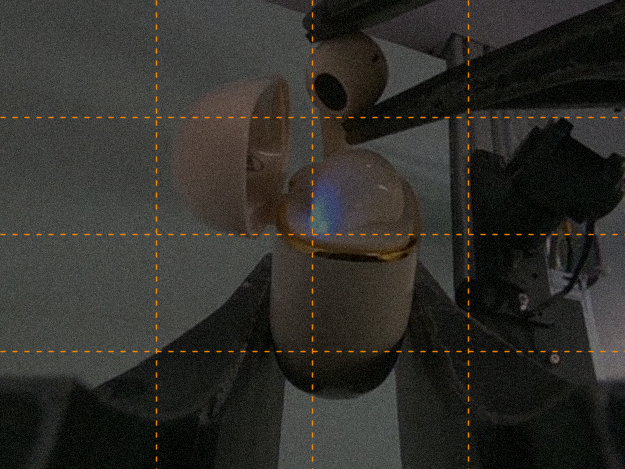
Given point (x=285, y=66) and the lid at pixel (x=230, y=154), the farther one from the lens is point (x=285, y=66).
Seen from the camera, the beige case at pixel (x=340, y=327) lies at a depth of 93 mm.
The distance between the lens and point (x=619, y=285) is 612 mm.
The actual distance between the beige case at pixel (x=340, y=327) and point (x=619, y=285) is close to 600 mm.
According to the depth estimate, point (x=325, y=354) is 95 mm from the camera.
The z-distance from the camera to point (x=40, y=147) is 526 mm.
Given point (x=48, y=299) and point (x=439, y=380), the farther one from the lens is point (x=48, y=299).
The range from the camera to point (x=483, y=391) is 74 mm.
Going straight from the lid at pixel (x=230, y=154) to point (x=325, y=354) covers 32 mm.
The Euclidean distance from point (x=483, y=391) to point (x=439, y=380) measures 7 mm.
